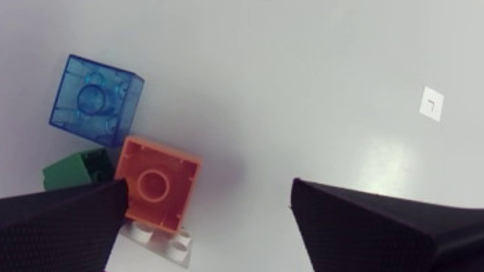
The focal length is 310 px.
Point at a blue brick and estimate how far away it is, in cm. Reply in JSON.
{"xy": [98, 91], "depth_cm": 12.3}
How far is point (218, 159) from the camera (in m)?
0.141
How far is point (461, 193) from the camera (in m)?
0.138
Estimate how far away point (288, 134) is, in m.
0.141
